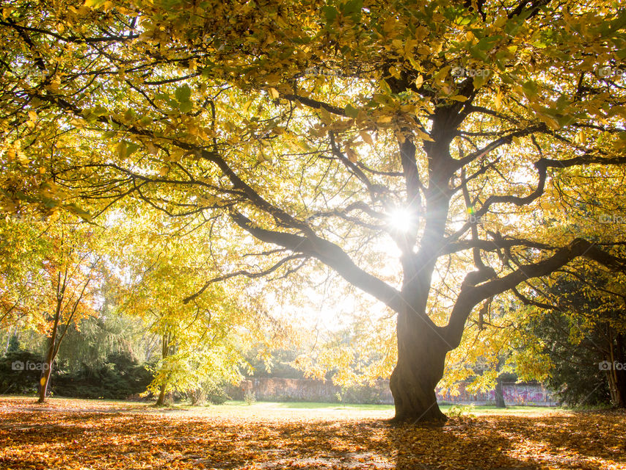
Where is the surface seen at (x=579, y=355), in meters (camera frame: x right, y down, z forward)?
(11.64, 5.28, 16.90)

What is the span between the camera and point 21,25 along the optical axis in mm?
4349

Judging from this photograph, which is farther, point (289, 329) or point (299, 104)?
point (289, 329)

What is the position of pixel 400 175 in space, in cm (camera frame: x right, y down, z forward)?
(190, -131, 840)

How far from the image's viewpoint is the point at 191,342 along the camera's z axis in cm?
1246

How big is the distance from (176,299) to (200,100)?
7638 millimetres

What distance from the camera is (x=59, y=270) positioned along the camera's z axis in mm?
13778

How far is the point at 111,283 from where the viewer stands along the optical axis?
15.1 m

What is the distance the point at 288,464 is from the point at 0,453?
3206 mm

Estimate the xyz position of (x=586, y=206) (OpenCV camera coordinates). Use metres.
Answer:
(6.85, -0.71, 9.71)

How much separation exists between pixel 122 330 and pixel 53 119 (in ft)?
64.3

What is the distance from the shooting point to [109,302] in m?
21.9

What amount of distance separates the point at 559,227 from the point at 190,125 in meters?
10.6

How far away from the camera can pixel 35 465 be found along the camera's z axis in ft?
12.3

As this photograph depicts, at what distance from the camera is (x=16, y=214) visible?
2912 mm

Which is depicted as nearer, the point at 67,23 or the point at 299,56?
the point at 299,56

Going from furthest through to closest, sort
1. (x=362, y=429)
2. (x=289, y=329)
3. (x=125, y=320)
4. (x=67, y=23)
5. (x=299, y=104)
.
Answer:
(x=125, y=320) → (x=289, y=329) → (x=362, y=429) → (x=299, y=104) → (x=67, y=23)

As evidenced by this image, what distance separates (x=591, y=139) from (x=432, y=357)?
195 inches

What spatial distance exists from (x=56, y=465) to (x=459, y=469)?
3.92m

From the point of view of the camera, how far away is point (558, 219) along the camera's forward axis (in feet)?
33.4

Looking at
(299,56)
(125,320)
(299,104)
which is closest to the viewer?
(299,56)

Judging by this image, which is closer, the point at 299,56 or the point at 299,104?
the point at 299,56

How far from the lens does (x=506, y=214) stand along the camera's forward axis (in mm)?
10194
